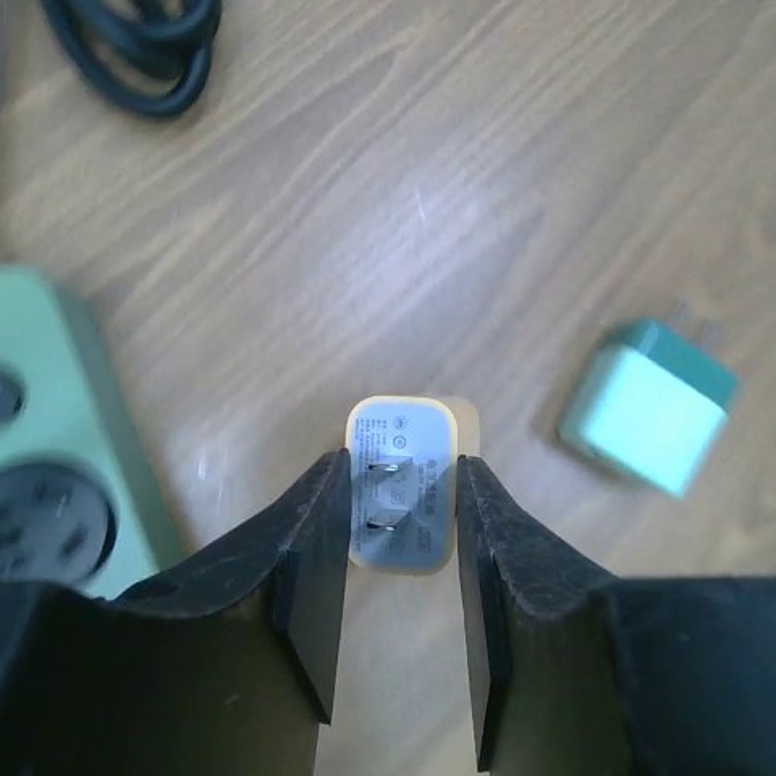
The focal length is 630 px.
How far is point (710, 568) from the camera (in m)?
0.226
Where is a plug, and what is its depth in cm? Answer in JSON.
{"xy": [404, 440], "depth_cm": 15.0}
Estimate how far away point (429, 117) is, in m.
0.212
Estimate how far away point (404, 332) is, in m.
0.208
